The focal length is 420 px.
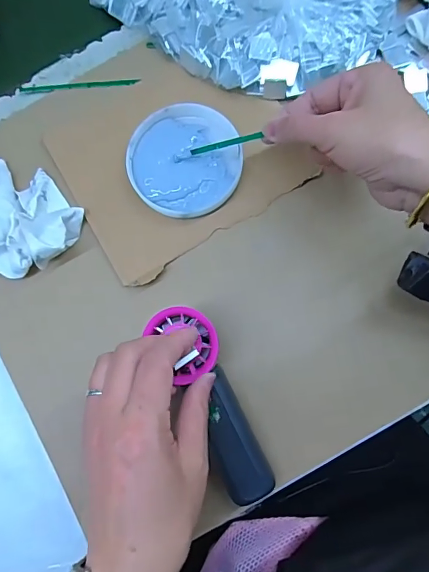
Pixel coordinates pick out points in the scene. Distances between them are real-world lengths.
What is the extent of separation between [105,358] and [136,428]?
62 millimetres

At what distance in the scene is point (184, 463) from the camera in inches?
9.85

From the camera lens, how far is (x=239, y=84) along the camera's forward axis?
1.251ft

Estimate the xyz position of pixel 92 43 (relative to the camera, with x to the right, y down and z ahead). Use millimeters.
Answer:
(-121, -241, 418)

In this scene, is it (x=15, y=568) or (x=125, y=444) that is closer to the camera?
(x=125, y=444)

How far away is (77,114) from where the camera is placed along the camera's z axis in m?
0.399

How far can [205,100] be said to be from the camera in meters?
0.397

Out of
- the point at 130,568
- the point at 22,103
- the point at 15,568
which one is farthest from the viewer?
the point at 22,103

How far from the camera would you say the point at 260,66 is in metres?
0.374

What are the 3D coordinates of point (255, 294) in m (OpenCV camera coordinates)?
(0.038, 0.008, 0.394)

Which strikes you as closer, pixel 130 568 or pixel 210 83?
pixel 130 568

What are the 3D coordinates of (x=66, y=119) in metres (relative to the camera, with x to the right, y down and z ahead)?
(-0.140, -0.157, 0.398)

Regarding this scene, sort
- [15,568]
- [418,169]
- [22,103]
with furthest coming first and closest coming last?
[22,103] → [15,568] → [418,169]

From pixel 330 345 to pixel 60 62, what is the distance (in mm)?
380

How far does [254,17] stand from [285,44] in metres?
0.037

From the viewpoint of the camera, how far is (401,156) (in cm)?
25.5

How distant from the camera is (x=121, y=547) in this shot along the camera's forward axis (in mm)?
224

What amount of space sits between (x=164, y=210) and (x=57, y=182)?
107mm

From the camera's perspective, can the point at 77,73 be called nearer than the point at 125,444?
No

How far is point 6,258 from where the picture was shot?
375mm

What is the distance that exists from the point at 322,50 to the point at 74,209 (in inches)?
10.10

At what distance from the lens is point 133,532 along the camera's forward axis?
0.733 ft

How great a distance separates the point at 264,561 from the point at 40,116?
455 mm
